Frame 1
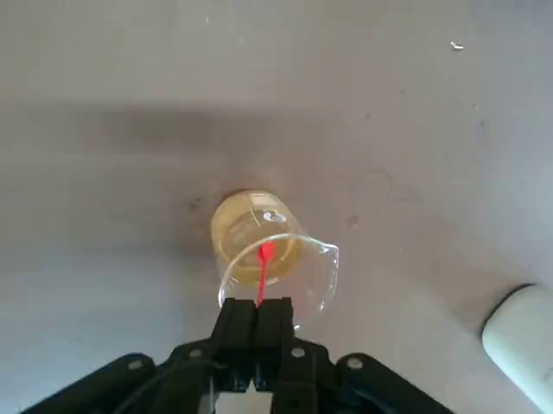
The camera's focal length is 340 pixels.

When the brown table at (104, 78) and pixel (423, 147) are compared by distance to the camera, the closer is the brown table at (104, 78).
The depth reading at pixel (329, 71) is 0.26 m.
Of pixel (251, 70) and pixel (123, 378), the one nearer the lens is pixel (123, 378).
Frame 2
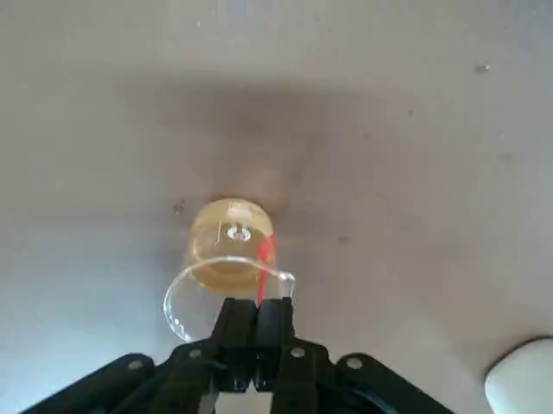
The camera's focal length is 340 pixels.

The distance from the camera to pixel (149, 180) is 0.27 m.
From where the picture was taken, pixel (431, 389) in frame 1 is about 0.47 m away.
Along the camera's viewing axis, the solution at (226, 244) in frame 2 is 0.21 m out.
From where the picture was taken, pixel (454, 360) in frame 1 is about 0.46 m away.
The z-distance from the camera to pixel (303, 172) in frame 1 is 0.29 m.
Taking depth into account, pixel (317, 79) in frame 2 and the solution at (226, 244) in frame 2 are 0.13 m apart.
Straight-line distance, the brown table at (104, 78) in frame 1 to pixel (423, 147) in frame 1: 0.27 m.
